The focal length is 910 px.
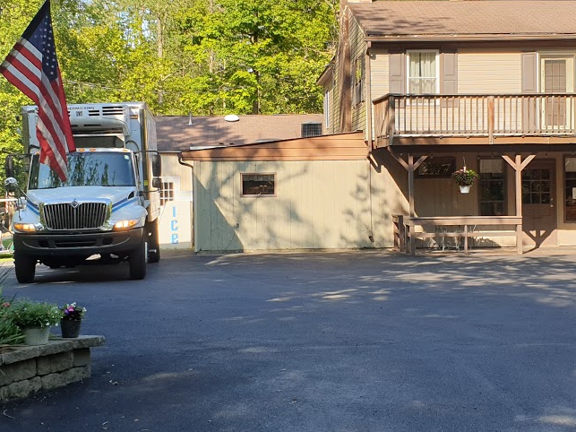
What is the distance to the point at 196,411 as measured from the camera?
21.5 ft

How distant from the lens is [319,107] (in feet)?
150

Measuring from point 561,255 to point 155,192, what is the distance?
9.74 meters

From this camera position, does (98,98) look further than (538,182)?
Yes

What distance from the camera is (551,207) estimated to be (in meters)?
25.3

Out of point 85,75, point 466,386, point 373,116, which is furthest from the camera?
point 85,75

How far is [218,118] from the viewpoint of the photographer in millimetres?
36214

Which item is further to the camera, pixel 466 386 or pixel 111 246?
pixel 111 246

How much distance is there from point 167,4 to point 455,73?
93.7 feet

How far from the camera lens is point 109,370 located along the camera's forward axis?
8.14 metres

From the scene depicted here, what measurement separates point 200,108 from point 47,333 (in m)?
37.2

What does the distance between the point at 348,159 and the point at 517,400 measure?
63.3 feet

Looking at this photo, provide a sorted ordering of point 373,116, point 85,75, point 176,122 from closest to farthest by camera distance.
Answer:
point 373,116
point 176,122
point 85,75

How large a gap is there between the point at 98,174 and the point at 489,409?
1231 cm

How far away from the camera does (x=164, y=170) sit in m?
30.4

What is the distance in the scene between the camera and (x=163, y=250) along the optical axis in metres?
27.7

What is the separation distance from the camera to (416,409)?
6535 millimetres

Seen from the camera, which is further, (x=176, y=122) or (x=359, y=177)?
(x=176, y=122)

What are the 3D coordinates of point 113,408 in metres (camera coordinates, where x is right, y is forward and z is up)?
(-1.27, 6.73, -1.40)

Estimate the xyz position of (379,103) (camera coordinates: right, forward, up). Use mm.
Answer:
(2391, 23709, 2929)

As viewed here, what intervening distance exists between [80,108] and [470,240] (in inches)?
442

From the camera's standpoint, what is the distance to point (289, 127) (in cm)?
3522

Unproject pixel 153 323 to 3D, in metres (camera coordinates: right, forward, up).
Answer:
(-1.63, 11.18, -1.30)
